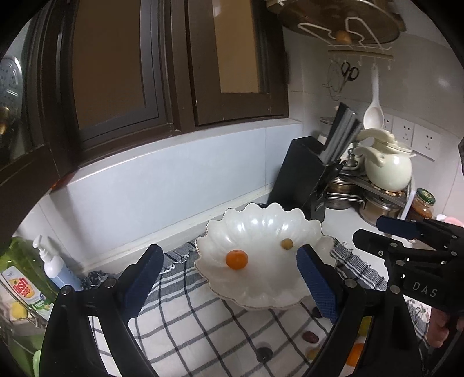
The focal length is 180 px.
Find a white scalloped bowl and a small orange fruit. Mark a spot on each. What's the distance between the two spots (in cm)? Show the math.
White scalloped bowl: at (271, 282), depth ≈ 32.5 cm
Small orange fruit: at (235, 258), depth ≈ 34.5 cm
Difference in the image plane ≈ 8.6 cm
Depth difference = 34.5 - 32.5 = 2.0 cm
Total distance = √(difference in the image plane² + depth difference²) = √(8.6² + 2.0²) = 8.8 cm
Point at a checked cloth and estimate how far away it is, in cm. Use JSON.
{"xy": [187, 331], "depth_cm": 24.7}
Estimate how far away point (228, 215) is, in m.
0.437
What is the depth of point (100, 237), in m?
0.320
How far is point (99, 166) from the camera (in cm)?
28.5
